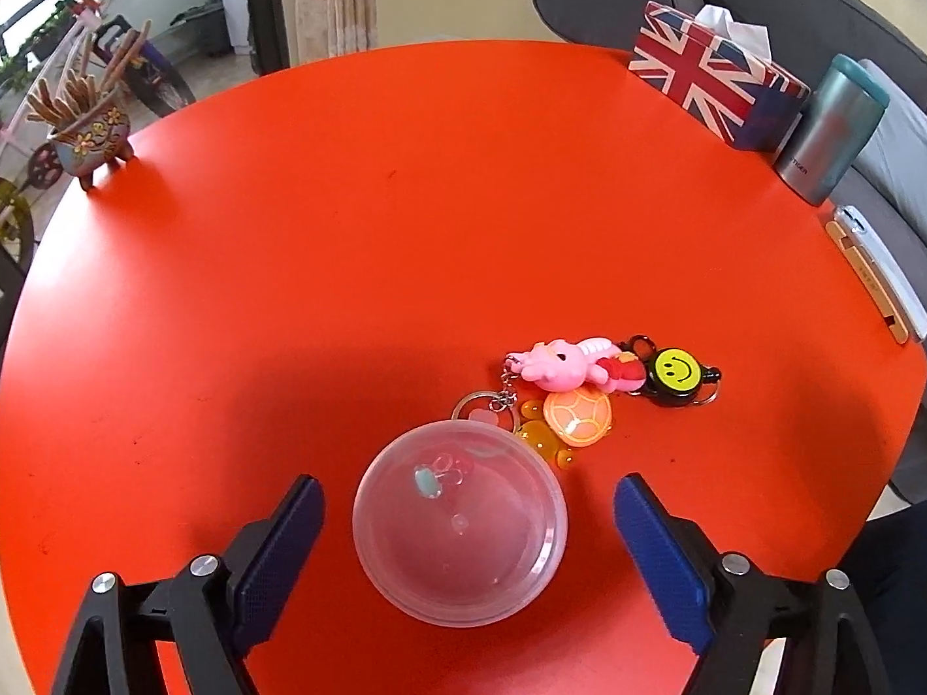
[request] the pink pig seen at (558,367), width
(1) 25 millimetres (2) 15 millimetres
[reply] (2) 15 millimetres
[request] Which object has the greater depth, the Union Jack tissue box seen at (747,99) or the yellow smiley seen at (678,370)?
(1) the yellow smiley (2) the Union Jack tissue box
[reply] (2) the Union Jack tissue box
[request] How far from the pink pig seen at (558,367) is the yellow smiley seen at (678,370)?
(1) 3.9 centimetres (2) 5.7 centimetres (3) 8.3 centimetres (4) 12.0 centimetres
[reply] (2) 5.7 centimetres
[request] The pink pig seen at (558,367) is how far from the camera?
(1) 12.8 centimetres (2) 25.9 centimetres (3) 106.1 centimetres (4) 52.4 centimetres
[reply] (1) 12.8 centimetres
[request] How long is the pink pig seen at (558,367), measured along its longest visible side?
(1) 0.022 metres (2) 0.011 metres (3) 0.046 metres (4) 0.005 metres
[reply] (3) 0.046 metres
